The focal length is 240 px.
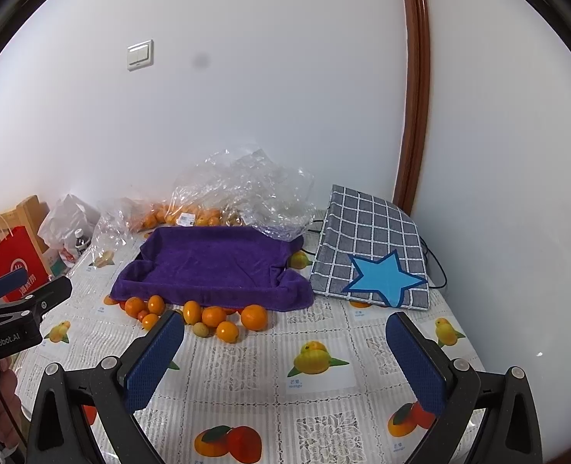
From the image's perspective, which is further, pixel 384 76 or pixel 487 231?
pixel 384 76

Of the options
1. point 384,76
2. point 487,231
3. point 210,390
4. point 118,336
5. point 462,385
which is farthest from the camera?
point 384,76

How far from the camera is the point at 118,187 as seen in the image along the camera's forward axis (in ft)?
2.183

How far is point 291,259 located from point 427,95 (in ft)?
2.008

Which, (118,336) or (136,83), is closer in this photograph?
(118,336)

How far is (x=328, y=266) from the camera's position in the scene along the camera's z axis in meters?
0.464

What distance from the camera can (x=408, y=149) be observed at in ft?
2.045

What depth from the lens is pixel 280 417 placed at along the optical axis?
231 mm

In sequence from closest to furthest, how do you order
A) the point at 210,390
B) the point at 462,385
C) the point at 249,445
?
the point at 462,385, the point at 249,445, the point at 210,390

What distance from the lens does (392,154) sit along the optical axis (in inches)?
26.47

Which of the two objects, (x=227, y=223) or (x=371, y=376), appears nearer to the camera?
(x=371, y=376)

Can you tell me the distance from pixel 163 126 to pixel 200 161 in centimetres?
16.4

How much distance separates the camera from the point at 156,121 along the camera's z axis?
0.579 m

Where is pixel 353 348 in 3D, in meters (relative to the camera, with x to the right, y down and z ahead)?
(0.105, 0.178, 0.324)

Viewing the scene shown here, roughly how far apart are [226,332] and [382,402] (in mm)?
248

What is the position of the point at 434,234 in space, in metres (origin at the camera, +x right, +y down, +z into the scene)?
(0.419, 0.002, 0.575)

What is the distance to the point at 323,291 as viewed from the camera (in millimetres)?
409

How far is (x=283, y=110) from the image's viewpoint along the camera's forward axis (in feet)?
1.973

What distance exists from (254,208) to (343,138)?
33.7 cm

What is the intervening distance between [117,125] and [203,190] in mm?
389

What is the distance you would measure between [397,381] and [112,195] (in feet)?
3.111

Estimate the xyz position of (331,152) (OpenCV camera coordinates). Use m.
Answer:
(0.136, -0.236, 0.670)

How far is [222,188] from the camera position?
641mm
